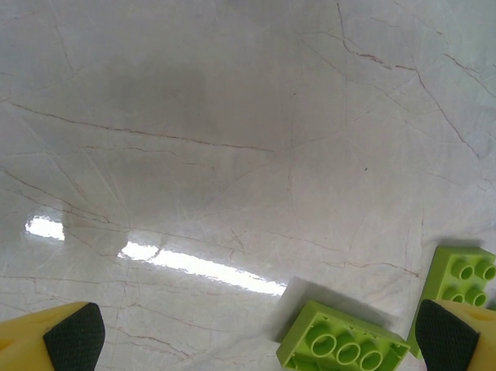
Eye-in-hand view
Distance the end effector must still advance to draw level with the lime green lego at x=331, y=346? Reply in plain English.

Along the tool axis, the lime green lego at x=331, y=346 sits beyond the tool tip by 36 mm.

Need the left-right offset of the lime green lego at x=331, y=346 wrt the fingertips. Reply in plain English.

I need to move sideways to line up with the lime green lego at x=331, y=346, and the move is 34 mm right.

quick one: wrist camera frame, up or down for the fingers to point at the lime green lego at x=331, y=346
Reply in plain English.

For pointing at the lime green lego at x=331, y=346, the required shift in the wrist image is down.

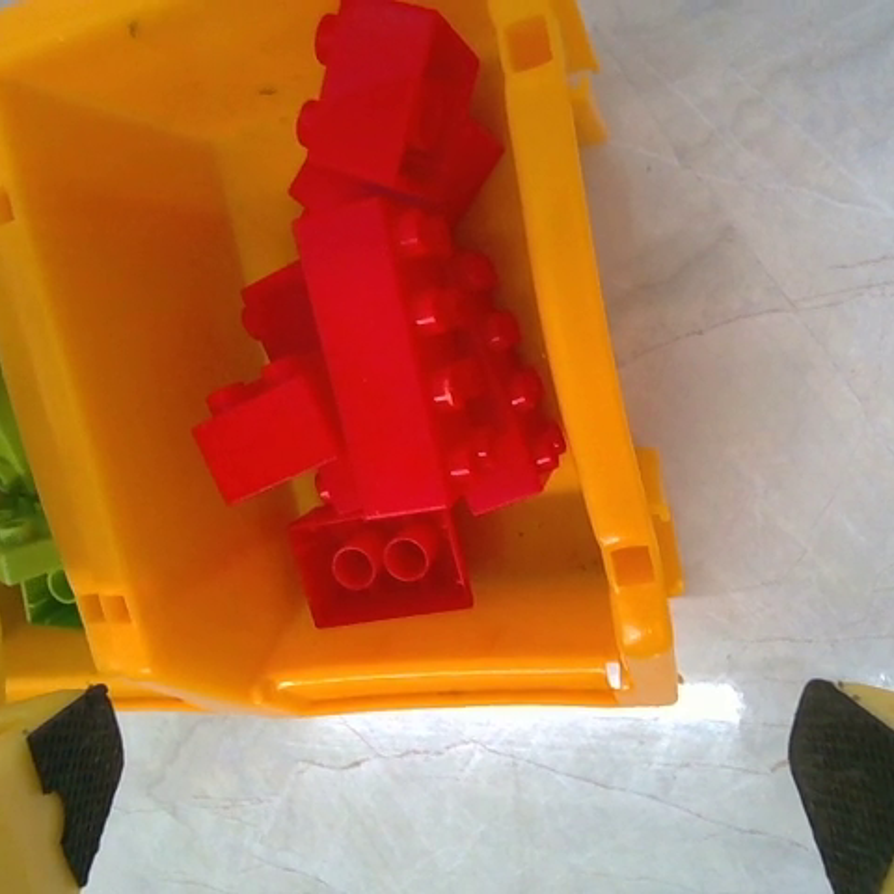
Distance the end effector must still advance to draw level with the red lego at x=369, y=568? Reply in plain English.

Along the tool axis, the red lego at x=369, y=568 sits beyond the tool tip by 104 mm.

Need the left-right offset of the red lego at x=369, y=568 wrt the fingertips. Reply in plain English.

I need to move sideways to line up with the red lego at x=369, y=568, and the move is 23 mm left.

